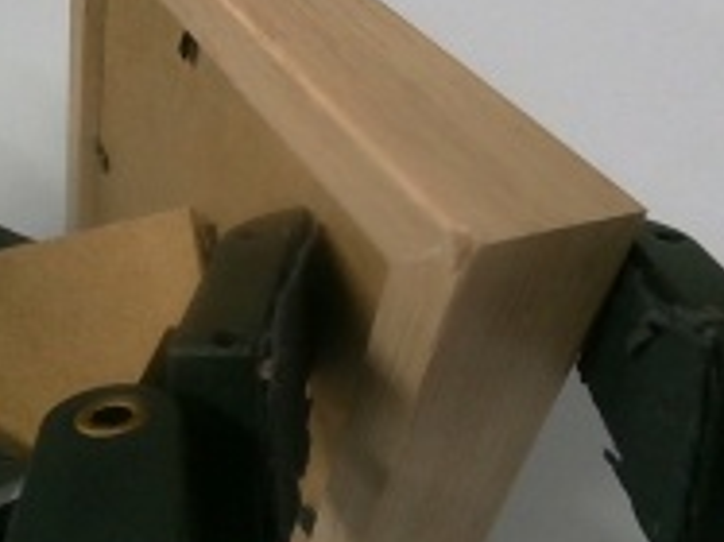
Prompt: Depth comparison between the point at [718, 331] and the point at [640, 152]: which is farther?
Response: The farther one is the point at [640, 152].

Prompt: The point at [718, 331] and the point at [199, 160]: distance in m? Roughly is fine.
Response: Around 0.08 metres.

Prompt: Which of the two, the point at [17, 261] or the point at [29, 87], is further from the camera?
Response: The point at [29, 87] is more distant.

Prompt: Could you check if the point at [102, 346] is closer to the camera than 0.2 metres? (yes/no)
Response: yes

